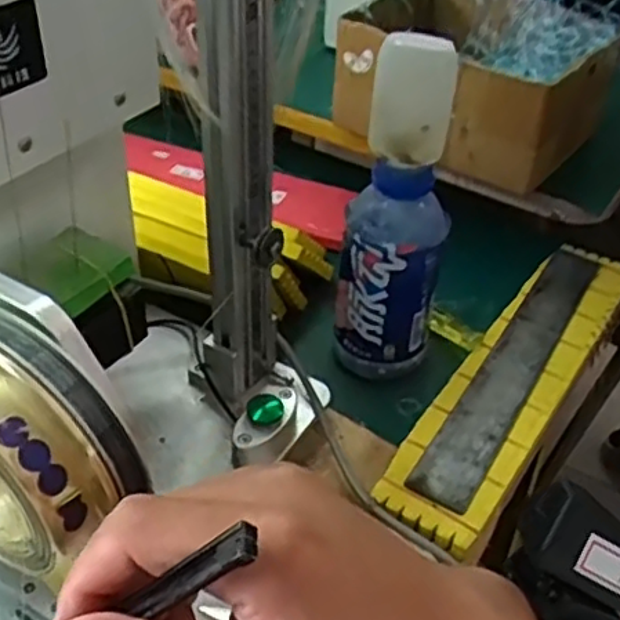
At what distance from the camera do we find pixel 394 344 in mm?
555

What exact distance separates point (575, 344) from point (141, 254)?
0.33 m

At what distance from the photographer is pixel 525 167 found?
610 millimetres

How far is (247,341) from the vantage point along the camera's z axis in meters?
0.51

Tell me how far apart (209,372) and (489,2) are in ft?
1.39

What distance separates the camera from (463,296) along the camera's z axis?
2.129 ft

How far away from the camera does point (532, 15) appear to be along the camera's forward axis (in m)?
0.68

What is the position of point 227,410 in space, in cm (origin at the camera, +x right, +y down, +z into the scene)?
(-5.4, 6.6, 51.4)

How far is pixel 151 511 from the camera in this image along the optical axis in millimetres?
252

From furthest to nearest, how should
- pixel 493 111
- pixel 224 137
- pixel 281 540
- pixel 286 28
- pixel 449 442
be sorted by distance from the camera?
pixel 286 28 → pixel 493 111 → pixel 449 442 → pixel 224 137 → pixel 281 540

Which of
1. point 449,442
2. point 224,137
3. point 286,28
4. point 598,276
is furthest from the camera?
point 286,28

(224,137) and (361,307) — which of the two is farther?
(361,307)

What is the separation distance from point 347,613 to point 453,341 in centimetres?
37.4

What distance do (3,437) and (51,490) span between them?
0.03m

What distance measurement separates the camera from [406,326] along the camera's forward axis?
1.791ft

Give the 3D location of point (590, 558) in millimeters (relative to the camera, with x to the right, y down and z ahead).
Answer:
(106, 94, 297)

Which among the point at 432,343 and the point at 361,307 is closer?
the point at 361,307

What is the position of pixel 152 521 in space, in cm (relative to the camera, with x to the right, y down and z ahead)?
(-5.0, 6.7, 24.9)

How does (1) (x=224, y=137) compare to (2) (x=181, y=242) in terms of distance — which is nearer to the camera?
(1) (x=224, y=137)

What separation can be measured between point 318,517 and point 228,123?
23.1 centimetres

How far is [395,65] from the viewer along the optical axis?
46.6 cm

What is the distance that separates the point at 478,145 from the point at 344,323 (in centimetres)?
18.5

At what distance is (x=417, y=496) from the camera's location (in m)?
0.48
